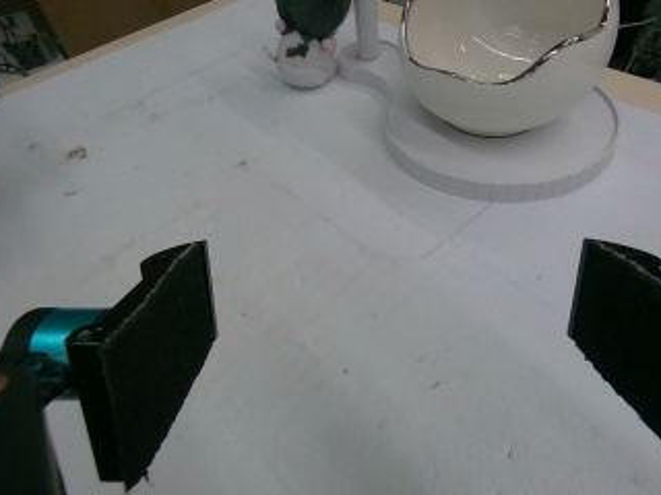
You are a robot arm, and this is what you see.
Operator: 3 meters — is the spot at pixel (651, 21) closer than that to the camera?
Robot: Yes
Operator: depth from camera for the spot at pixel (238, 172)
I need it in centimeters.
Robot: 34.0 centimeters
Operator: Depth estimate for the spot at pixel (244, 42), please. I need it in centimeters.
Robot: 49.5 centimeters
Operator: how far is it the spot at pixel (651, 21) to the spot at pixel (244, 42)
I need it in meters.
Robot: 1.416 meters
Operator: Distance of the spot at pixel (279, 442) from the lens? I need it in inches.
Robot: 8.0 inches
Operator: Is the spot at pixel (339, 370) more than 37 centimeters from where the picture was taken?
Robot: No
